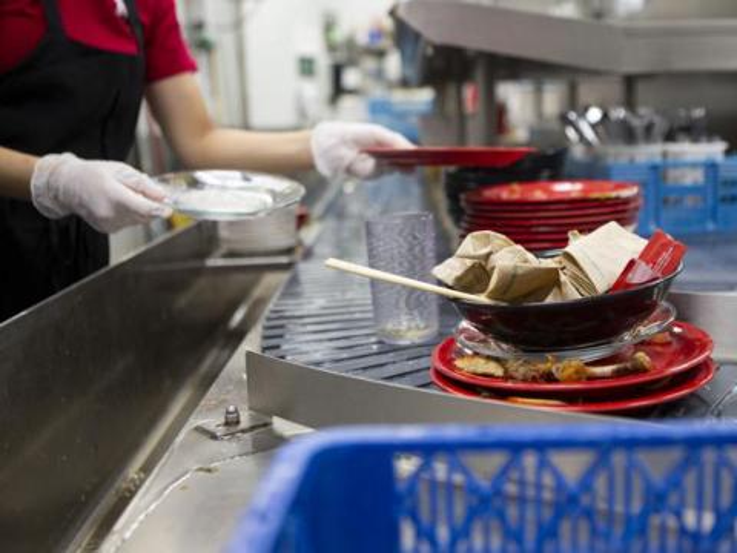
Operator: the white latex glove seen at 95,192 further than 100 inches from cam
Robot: No
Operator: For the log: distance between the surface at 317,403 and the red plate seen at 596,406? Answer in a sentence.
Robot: Measured point to point, the surface at 317,403 and the red plate seen at 596,406 are 10.9 inches apart.
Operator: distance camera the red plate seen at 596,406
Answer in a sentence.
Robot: The camera depth at the red plate seen at 596,406 is 41.3 inches.
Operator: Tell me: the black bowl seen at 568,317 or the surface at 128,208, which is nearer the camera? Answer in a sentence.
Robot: Looking at the black bowl seen at 568,317 and the surface at 128,208, the camera sits closer to the black bowl seen at 568,317.
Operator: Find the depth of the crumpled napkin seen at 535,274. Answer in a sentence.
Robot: From the look of it, the crumpled napkin seen at 535,274 is 42.7 inches from the camera.
